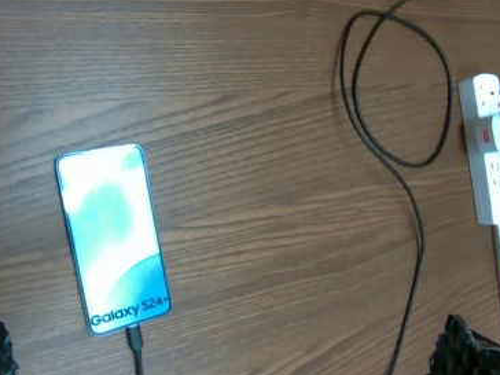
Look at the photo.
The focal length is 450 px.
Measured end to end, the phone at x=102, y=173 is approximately 157 millimetres.
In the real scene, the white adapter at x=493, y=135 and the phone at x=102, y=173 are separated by 491 millimetres, point to point.
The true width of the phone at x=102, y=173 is 74 millimetres.
